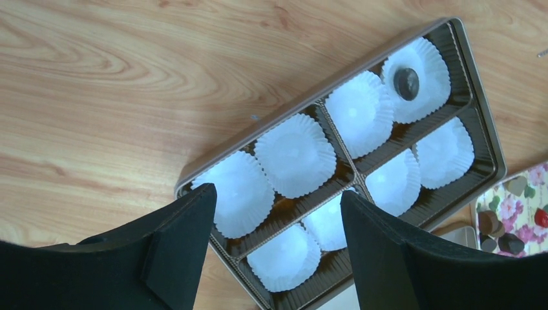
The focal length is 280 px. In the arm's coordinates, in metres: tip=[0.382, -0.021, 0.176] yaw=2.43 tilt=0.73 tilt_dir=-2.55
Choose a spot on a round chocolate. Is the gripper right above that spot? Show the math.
Round chocolate: pixel (406, 77)
Spot straight below the gripper: (246, 151)
Offset right in the picture ≈ 0.175 m
Offset up in the picture ≈ 0.081 m
Picture right, in the arm's axes = (cos(yaw), sin(yaw)) = (cos(2.43), sin(2.43)) = (-0.757, 0.653)
Picture up, in the arm's axes = (-sin(yaw), cos(yaw)) = (-0.653, -0.757)
Move = offset right × picture right + offset up × picture up = 0.175 × (-0.757, 0.653) + 0.081 × (-0.653, -0.757) = (-0.185, 0.053) m
Goal = tip + move = (0.382, -0.021) + (-0.185, 0.053) = (0.197, 0.032) m
Length of the move = √((-0.185)² + 0.053²) = 0.192 m
Lined up (within 0.02 m)? 0.192 ≥ 0.02, so no
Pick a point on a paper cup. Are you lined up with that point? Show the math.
Paper cup: pixel (293, 148)
Spot straight below the gripper: (246, 151)
Offset right in the picture ≈ 0.054 m
Offset up in the picture ≈ 0.000 m
Picture right, in the arm's axes = (cos(yaw), sin(yaw)) = (cos(2.43), sin(2.43)) = (-0.757, 0.653)
Picture up, in the arm's axes = (-sin(yaw), cos(yaw)) = (-0.653, -0.757)
Move = offset right × picture right + offset up × picture up = 0.054 × (-0.757, 0.653) + 0.000 × (-0.653, -0.757) = (-0.041, 0.035) m
Goal = tip + move = (0.382, -0.021) + (-0.041, 0.035) = (0.341, 0.014) m
Length of the move = √((-0.041)² + 0.035²) = 0.054 m
Lined up (within 0.02 m)? 0.054 ≥ 0.02, so no
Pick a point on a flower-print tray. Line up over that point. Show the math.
Flower-print tray: pixel (514, 208)
Spot straight below the gripper: (246, 151)
Offset right in the picture ≈ 0.400 m
Offset up in the picture ≈ -0.096 m
Picture right, in the arm's axes = (cos(yaw), sin(yaw)) = (cos(2.43), sin(2.43)) = (-0.757, 0.653)
Picture up, in the arm's axes = (-sin(yaw), cos(yaw)) = (-0.653, -0.757)
Move = offset right × picture right + offset up × picture up = 0.400 × (-0.757, 0.653) + (-0.096) × (-0.653, -0.757) = (-0.240, 0.334) m
Goal = tip + move = (0.382, -0.021) + (-0.240, 0.334) = (0.142, 0.313) m
Length of the move = √((-0.240)² + 0.334²) = 0.411 m
Lined up before moving (within 0.02 m)? 0.411 ≥ 0.02, so no
